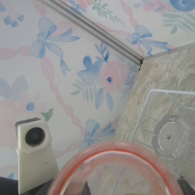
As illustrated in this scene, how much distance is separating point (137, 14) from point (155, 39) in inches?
4.36

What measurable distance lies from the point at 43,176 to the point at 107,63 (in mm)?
550

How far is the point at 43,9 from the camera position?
0.61 metres

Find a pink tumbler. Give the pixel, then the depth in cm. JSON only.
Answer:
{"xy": [116, 193], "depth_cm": 7.4}

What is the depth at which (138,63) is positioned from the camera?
705 millimetres

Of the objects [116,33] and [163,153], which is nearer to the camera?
[163,153]

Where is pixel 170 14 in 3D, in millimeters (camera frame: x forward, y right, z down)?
(390, 192, -201)

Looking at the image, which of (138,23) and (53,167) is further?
(138,23)

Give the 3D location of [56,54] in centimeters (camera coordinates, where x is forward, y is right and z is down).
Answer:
(63.2, -15.4, -15.5)

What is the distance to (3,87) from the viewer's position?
1.912 ft

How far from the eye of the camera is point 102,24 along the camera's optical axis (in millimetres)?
615

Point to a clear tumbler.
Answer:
(170,137)

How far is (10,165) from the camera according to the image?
1.955ft

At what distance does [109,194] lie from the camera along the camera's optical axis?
7.6 cm

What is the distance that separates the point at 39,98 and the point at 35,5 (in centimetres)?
31.7

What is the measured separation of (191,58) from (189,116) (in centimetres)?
16.0

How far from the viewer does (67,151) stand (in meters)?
0.66

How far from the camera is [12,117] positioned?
23.34 inches

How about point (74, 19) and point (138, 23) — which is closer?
point (138, 23)
